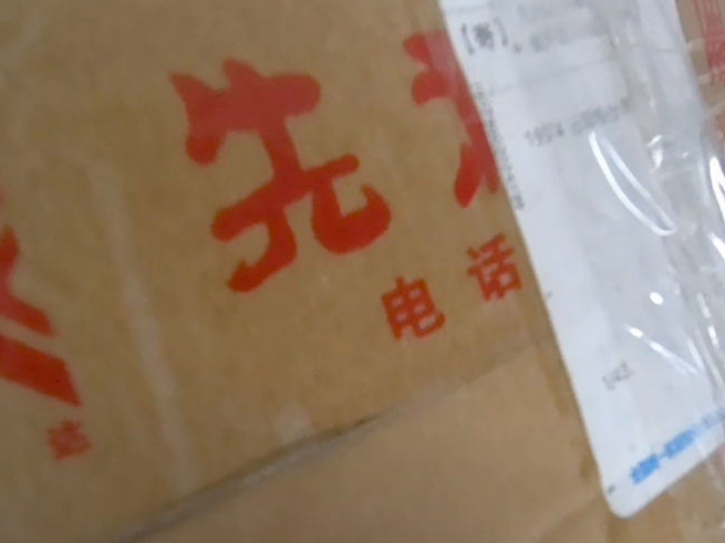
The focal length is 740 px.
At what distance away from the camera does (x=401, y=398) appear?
0.084m

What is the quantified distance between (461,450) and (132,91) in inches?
1.98

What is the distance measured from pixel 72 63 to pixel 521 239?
5.7 cm

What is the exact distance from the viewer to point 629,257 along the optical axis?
0.377ft

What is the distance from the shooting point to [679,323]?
120mm

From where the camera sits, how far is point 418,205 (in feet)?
0.299

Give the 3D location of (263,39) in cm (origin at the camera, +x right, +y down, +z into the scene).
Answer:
(-1.1, -2.2, 8.4)

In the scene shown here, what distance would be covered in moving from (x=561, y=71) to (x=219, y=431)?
0.235ft

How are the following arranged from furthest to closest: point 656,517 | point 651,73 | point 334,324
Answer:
point 651,73 → point 656,517 → point 334,324

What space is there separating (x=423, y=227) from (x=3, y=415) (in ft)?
0.164

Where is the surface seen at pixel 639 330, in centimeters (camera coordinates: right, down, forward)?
(4.1, 0.9, 11.2)

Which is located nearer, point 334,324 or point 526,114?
point 334,324

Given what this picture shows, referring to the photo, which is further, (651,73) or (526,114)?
(651,73)

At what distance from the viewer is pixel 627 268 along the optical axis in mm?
114

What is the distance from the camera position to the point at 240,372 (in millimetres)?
74

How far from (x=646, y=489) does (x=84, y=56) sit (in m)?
0.087

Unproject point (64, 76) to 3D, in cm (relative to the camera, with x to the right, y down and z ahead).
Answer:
(-2.8, -1.6, 7.2)

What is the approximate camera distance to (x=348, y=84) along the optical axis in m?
0.089

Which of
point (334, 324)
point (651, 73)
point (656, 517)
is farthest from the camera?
point (651, 73)

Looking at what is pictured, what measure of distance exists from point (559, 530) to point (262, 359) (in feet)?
0.148

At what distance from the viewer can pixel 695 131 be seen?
144 mm

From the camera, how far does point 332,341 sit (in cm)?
8.1
